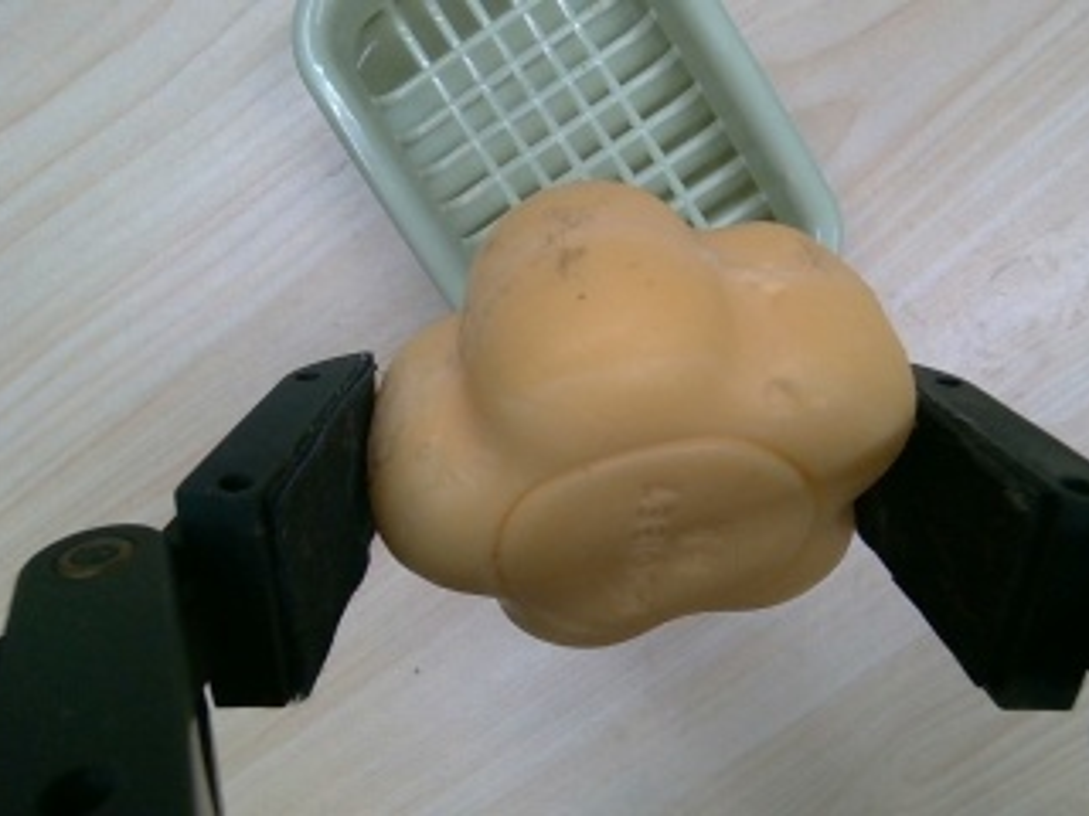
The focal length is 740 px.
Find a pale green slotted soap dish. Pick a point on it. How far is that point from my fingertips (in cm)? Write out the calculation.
Where the fingertips would meet: at (635, 450), depth ≈ 11.2 cm
Pale green slotted soap dish: at (563, 117), depth ≈ 18.2 cm
Forward = object depth − fingertip depth = 18.2 − 11.2 = 7.0 cm
Right of the fingertips ≈ -1.1 cm
Down from the fingertips ≈ -7.8 cm
Straight-line distance = √(forward² + right² + down²) = √(7.0² + (-1.1)² + (-7.8)²) = 10.5 cm
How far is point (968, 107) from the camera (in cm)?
19.2
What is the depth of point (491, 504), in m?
0.08
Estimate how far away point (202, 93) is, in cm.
19.5
